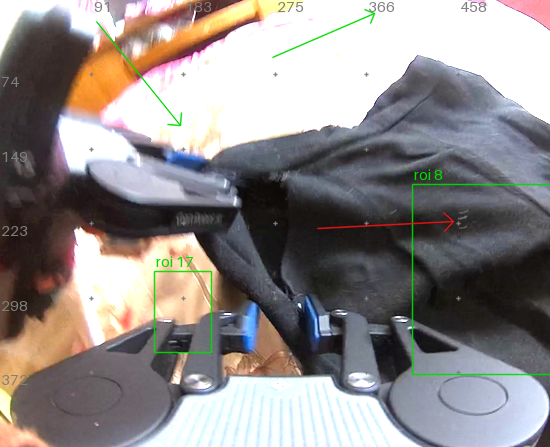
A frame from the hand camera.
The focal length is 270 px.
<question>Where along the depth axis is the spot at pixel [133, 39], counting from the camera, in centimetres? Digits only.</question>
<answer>75.4</answer>
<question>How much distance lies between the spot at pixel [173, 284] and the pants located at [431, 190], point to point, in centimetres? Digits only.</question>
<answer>19.3</answer>
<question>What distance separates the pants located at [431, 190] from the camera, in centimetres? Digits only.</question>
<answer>14.0</answer>
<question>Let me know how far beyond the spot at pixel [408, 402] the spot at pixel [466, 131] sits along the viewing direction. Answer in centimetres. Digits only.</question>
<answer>11.5</answer>
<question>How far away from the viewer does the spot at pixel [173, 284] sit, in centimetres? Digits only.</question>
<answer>20.2</answer>
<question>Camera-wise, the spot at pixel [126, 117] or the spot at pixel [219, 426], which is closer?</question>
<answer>spot at pixel [219, 426]</answer>
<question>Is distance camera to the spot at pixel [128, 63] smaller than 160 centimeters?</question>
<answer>Yes.</answer>
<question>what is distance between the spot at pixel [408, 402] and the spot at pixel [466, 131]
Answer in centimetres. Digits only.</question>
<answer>19.2</answer>
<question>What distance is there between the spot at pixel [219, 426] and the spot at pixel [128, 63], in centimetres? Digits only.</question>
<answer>109.1</answer>
